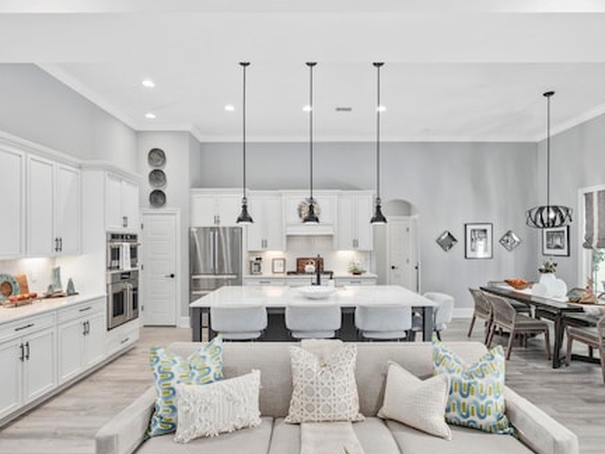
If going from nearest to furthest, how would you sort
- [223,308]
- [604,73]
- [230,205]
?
[223,308]
[604,73]
[230,205]

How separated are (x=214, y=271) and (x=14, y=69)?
3.94m

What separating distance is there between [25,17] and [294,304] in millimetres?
2877

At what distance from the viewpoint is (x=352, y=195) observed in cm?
788

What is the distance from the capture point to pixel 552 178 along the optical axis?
7.69 metres

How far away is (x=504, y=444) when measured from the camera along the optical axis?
2.18 metres

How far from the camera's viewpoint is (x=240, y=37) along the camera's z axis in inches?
127

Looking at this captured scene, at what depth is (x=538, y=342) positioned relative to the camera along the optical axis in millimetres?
6354

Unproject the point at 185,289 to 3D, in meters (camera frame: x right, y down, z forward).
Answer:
(-1.93, 1.04, 7.53)

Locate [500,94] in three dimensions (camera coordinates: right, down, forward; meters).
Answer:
(2.57, -1.70, 5.89)

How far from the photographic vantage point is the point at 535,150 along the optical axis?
26.7ft

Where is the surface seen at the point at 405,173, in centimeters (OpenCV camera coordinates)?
(187, -97, 822)

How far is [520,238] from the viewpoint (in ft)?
26.6

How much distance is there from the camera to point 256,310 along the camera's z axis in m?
4.13

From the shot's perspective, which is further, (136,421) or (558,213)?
(558,213)

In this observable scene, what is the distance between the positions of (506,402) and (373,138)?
6.26 meters

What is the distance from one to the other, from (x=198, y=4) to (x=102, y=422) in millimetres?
3200

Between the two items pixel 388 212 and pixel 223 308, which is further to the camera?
pixel 388 212

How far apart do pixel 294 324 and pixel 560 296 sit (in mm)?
3590

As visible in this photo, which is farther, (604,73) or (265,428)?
(604,73)

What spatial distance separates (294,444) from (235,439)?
0.30 m

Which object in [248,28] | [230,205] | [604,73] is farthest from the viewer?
[230,205]

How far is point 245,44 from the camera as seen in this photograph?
3.33 meters
